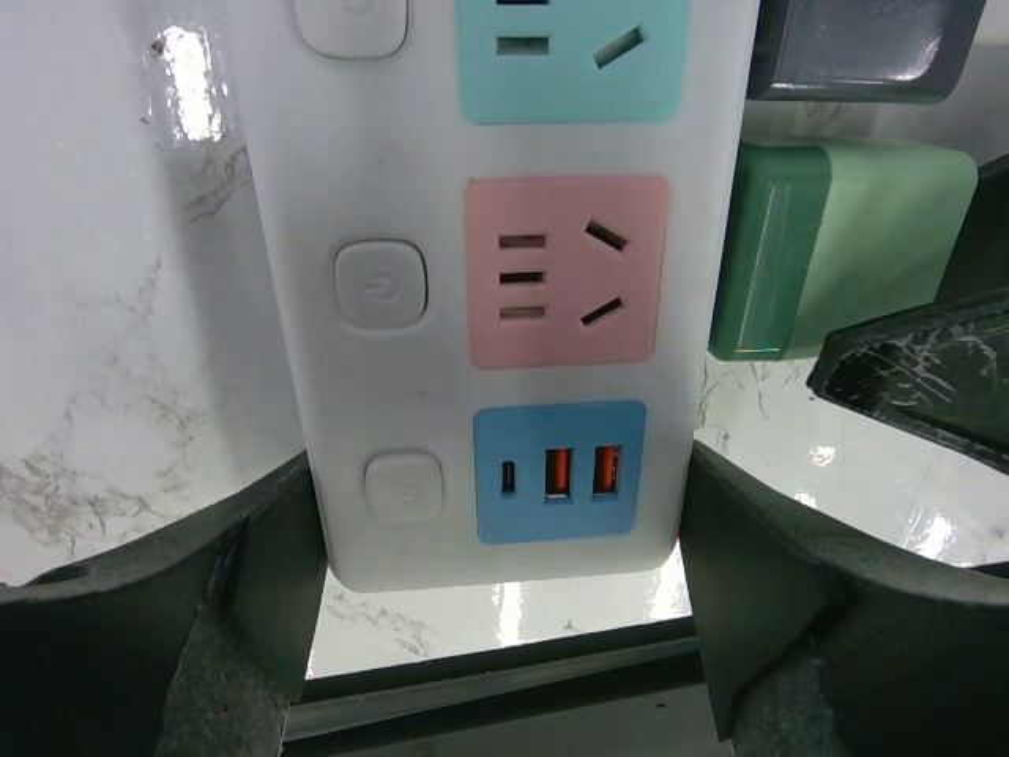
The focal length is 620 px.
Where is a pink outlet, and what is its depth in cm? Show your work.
Location: (565, 253)
Endpoints: (466, 274), (660, 270)
Size in pixels = sqrt((660 - 466)^2 + (274 - 270)^2) = 194 px
Real size: about 3.3 cm
Depth = focal length * real size / size in pixels = 620 * 3.3 / 194 = 10.5 cm
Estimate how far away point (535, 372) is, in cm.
11.3
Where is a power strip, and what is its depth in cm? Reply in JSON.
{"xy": [495, 177], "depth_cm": 9.6}
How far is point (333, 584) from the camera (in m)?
0.173
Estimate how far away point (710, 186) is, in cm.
10.0
